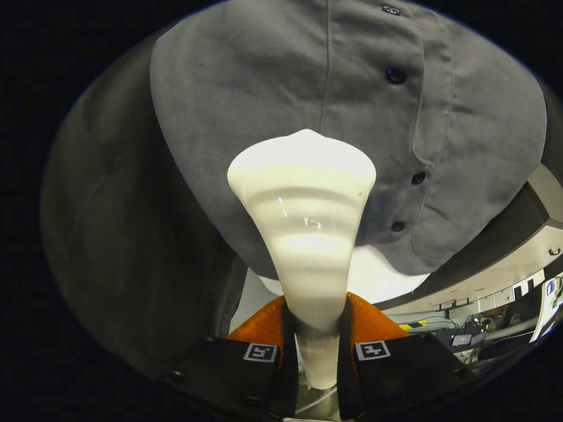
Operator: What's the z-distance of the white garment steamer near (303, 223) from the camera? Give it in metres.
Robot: 0.111 m.
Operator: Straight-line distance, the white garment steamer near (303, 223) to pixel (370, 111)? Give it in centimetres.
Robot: 9.8 cm.
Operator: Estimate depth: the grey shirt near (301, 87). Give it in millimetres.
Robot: 99 mm.
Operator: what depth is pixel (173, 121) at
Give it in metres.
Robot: 0.121 m.
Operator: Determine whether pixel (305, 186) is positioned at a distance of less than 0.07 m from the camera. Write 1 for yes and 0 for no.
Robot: 0
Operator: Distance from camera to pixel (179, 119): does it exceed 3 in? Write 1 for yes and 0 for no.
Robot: 1
